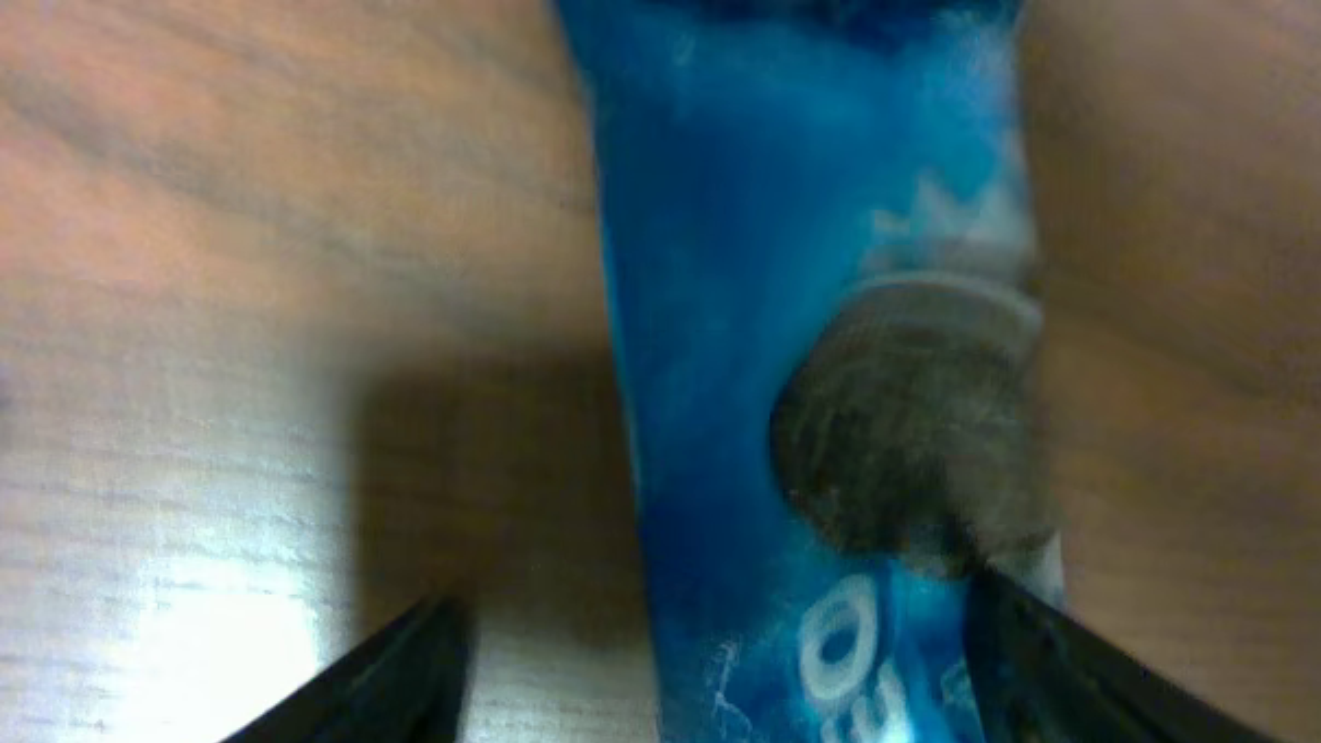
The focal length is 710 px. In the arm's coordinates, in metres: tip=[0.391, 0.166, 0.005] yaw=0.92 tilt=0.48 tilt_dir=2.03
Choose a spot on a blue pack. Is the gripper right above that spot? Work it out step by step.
Blue pack: pixel (810, 143)
Where the gripper would land: (690, 648)
Gap right in the picture ~ 0.015 m
Gap up in the picture ~ 0.068 m
Picture right, in the arm's axes = (cos(yaw), sin(yaw)) = (cos(0.92), sin(0.92)) = (0.606, 0.796)
Picture up, in the arm's axes = (-sin(yaw), cos(yaw)) = (-0.796, 0.606)
Move = gap right * picture right + gap up * picture up = 0.015 * (0.606, 0.796) + 0.068 * (-0.796, 0.606) = (-0.045, 0.053) m
New position = tip + move = (0.391, 0.166) + (-0.045, 0.053) = (0.346, 0.219) m
Length of the move = sqrt((-0.045)**2 + 0.053**2) = 0.070 m
Lined up (within 0.02 m)? 0.070 >= 0.02, so no
